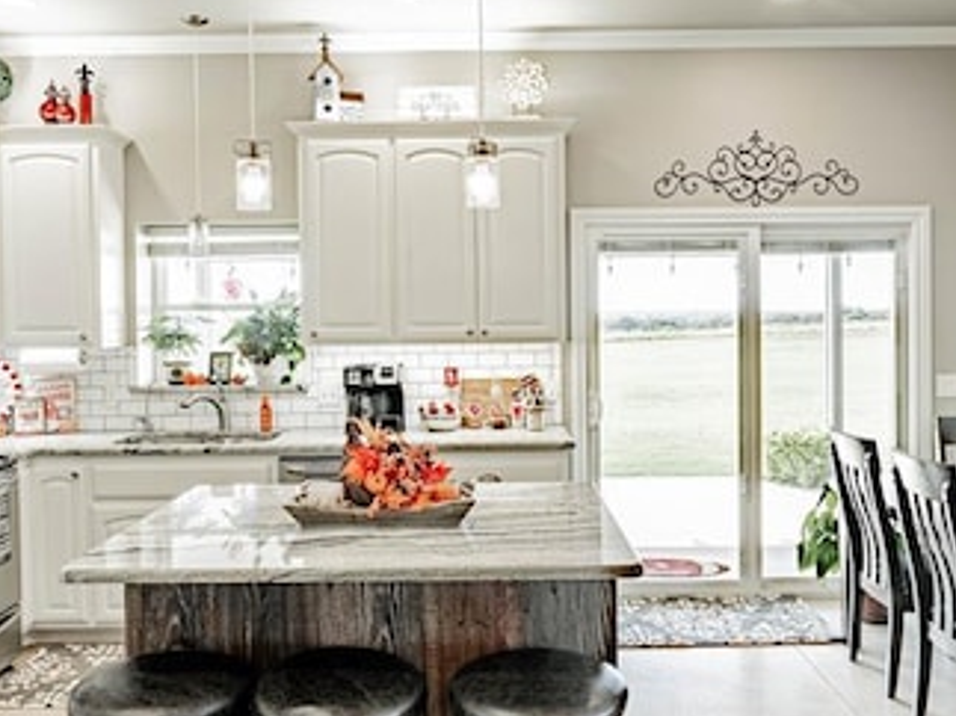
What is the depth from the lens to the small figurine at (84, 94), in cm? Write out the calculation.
Edges: (86, 64), (85, 125)
True span parallel to the image plane: about 30.8 cm
Span in the image = sqrt((86 - 85)^2 + (125 - 64)^2) = 61 px
Focal length: about 990 px
Depth = focal length * true span / span in the image = 990 * 30.8 / 61 = 499.9 cm
